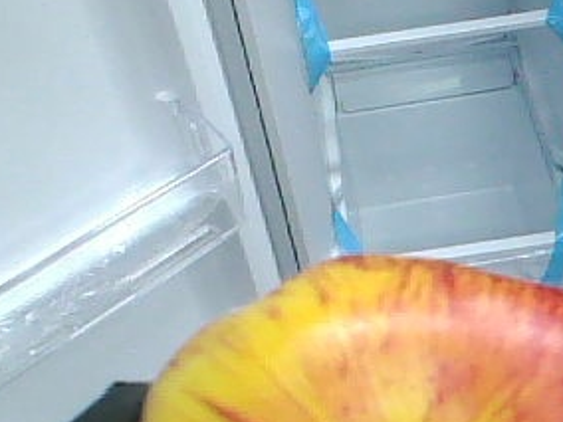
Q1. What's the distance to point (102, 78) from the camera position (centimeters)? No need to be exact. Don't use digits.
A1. seventy-three centimetres

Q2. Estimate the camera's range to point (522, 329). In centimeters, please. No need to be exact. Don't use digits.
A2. ten centimetres

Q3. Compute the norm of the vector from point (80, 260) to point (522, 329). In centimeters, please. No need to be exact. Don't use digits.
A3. sixty-eight centimetres

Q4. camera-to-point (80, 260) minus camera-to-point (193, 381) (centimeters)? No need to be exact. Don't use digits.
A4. sixty-five centimetres

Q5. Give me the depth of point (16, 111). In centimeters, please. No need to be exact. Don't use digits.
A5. seventy centimetres

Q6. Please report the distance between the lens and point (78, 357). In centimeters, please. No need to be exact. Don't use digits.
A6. eighty-four centimetres

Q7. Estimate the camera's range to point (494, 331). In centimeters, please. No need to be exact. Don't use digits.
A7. ten centimetres

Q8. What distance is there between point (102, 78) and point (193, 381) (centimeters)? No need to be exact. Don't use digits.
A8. sixty-five centimetres

